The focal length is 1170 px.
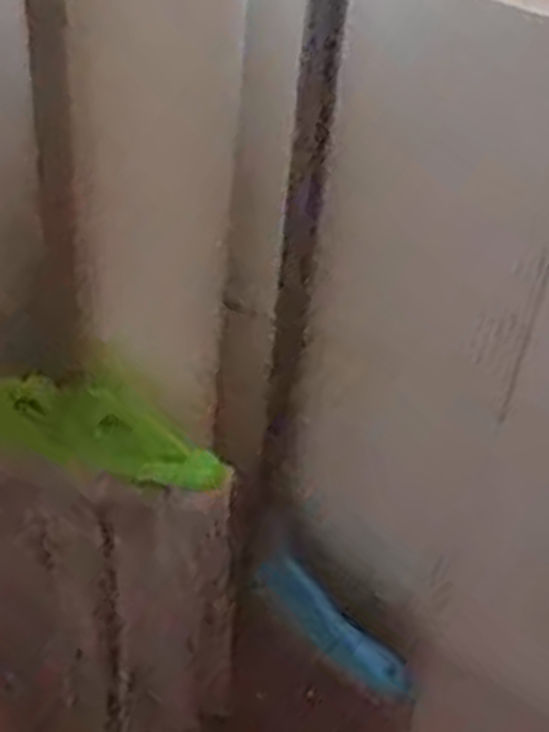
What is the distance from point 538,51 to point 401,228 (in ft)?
0.607

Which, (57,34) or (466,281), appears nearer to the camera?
(57,34)

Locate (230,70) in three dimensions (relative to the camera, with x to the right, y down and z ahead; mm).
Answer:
(-27, -176, 682)

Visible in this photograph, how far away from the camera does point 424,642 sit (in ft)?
3.557

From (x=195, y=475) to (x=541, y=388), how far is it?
0.256 meters

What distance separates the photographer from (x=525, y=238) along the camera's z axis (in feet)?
2.604

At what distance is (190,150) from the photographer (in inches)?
28.53

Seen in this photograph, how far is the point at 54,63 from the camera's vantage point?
0.617 m

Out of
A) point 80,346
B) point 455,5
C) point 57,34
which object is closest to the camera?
point 57,34

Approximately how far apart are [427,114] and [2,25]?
0.286 metres

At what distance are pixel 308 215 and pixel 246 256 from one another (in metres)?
0.066

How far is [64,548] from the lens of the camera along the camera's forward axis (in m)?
0.849

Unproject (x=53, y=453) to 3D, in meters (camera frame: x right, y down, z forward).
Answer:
(-0.150, 0.058, 0.805)

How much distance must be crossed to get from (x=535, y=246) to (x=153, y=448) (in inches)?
11.62

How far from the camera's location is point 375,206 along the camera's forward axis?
82.8 centimetres

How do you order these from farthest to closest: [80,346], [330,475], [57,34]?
[330,475] → [80,346] → [57,34]

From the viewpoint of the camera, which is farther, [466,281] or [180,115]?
[466,281]

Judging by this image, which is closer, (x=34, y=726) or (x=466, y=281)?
(x=466, y=281)

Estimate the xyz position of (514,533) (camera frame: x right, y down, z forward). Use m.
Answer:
(0.190, 0.131, 0.938)

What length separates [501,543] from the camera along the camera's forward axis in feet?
3.124

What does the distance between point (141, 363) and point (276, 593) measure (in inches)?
11.42

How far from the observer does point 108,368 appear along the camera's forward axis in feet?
2.559

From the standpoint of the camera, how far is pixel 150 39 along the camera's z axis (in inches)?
25.87
